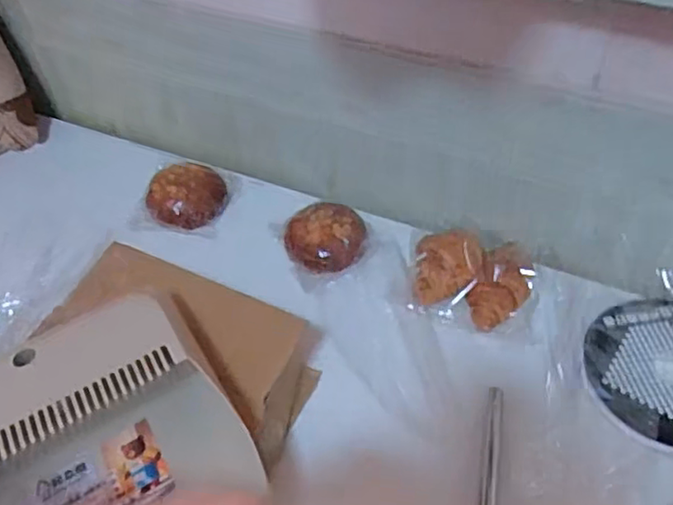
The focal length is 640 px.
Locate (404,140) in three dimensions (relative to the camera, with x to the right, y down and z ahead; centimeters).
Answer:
(8.3, -13.7, 77.6)

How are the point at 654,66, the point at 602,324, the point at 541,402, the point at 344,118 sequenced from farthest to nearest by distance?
the point at 344,118 → the point at 602,324 → the point at 541,402 → the point at 654,66

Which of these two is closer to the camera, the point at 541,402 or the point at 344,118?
the point at 541,402

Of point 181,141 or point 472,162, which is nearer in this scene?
point 472,162

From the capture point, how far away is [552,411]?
632mm

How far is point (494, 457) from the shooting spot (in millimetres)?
616

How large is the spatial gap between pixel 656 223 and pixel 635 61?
0.603ft

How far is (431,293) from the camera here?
2.425 feet

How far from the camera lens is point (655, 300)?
715 millimetres

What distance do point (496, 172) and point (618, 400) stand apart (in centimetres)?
28.1

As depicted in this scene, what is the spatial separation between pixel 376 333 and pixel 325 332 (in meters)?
0.061

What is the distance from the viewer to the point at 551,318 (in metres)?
0.705

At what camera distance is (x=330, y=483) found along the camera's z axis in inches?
24.45

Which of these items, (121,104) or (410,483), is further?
(121,104)

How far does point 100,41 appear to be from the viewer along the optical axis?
0.915 m

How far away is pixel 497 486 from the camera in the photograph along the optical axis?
59.5 cm

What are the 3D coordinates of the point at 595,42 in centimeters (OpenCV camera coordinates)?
(23.8, -19.4, 58.6)

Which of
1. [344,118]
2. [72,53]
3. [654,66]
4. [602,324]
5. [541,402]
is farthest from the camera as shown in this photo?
[72,53]

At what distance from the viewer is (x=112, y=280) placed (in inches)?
26.38

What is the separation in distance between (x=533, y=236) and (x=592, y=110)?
18.2 centimetres

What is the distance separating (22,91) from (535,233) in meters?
0.752

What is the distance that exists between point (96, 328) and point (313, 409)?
24.9 cm

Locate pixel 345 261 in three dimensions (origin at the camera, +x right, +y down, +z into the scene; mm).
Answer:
(11, 11, 777)
